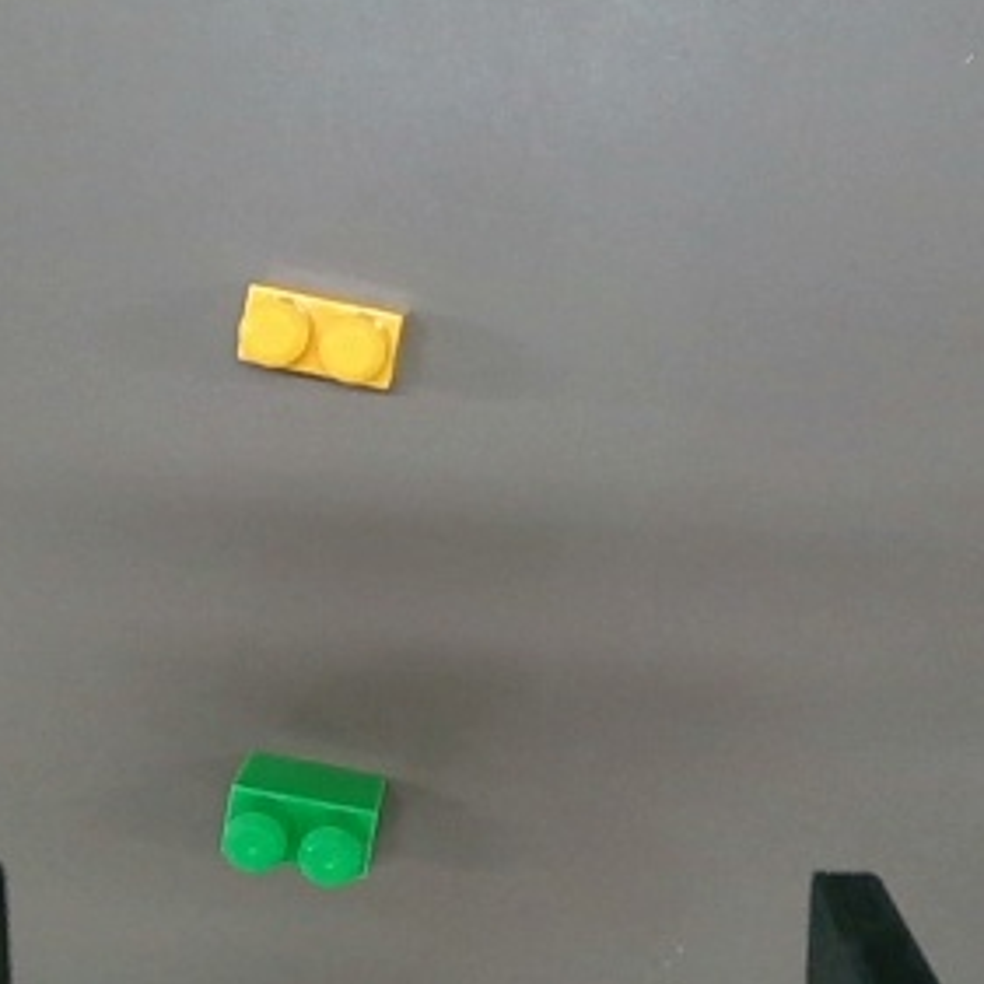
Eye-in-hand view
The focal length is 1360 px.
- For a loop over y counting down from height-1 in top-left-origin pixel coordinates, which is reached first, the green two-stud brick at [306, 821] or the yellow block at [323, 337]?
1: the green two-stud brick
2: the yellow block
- 1
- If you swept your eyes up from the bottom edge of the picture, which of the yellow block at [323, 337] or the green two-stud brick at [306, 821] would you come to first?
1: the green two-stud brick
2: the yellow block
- 1
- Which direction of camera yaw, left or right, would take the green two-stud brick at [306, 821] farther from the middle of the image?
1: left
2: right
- 2
